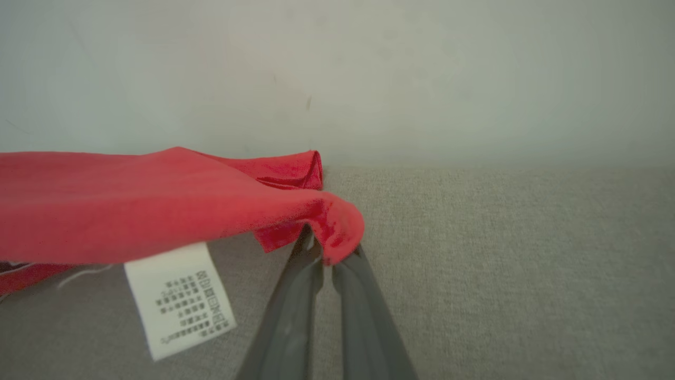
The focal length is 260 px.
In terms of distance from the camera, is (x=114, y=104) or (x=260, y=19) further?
(x=114, y=104)

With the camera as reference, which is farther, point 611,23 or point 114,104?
point 114,104

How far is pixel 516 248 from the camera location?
0.178 metres

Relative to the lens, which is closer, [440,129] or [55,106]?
[440,129]

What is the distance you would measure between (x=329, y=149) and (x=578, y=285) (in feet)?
0.814

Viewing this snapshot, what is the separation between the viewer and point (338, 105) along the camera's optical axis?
0.268 m

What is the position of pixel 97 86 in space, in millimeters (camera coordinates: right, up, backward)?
(-298, 129, -310)

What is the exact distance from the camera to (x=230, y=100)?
0.289m

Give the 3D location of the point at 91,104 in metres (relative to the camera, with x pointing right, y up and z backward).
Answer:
(-0.329, 0.114, -0.334)

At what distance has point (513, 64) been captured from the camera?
0.208m

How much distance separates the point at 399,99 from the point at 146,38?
0.858 ft

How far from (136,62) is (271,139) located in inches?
6.51

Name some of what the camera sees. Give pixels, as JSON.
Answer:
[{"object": "care label", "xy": [179, 297]}]

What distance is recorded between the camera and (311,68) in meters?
0.245

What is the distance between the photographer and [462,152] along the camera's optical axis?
0.914ft

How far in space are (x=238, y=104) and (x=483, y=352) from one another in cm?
30.6

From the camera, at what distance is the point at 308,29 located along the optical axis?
0.727 ft

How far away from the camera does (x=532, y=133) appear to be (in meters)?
0.247
